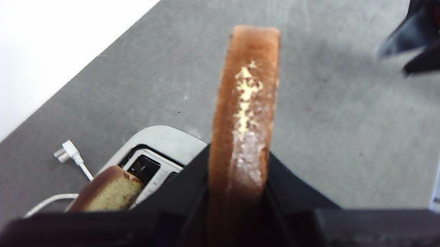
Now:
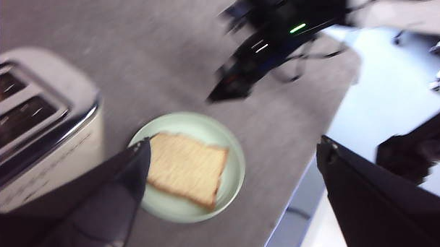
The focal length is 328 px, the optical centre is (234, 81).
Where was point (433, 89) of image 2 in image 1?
out of view
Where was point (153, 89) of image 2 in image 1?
hidden
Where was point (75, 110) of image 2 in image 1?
hidden
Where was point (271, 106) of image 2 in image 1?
[381, 104]
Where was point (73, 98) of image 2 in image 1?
hidden
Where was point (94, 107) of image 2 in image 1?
hidden
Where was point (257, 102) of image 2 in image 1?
[365, 103]
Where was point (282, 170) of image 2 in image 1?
[417, 175]
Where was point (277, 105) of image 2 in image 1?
[387, 101]
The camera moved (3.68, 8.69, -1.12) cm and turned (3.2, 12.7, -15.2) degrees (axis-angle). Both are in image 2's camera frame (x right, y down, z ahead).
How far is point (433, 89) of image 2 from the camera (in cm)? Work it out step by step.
In image 1: out of view, so can't triangulate
Depth by eye ≈ 228.5 cm
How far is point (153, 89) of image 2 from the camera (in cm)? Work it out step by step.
In image 1: hidden, so can't triangulate
Depth by eye ≈ 67.4 cm
